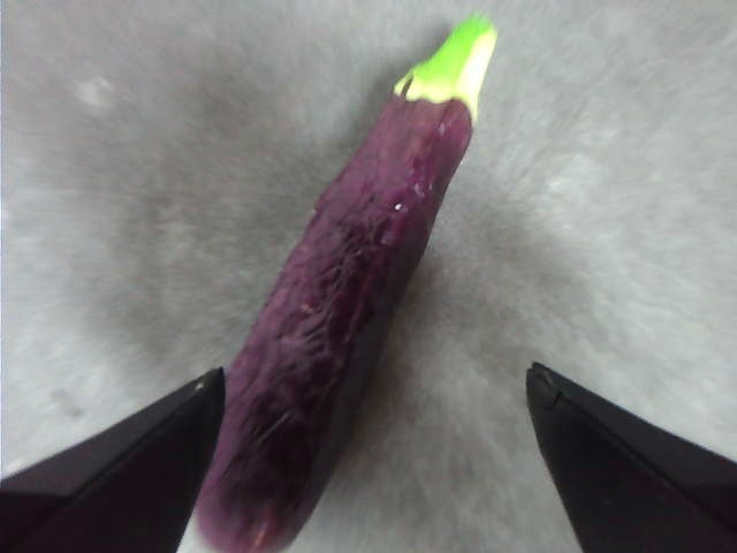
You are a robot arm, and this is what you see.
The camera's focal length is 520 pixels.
1. What horizontal-and-vertical displacement aligns the gripper with the eggplant in centimeters?
left 0.9 centimeters; up 0.8 centimeters
2. how much further does the gripper need to advance to be level with the eggplant
Options: 5.1 centimeters | 10.6 centimeters | 2.5 centimeters | 22.0 centimeters
2.5 centimeters
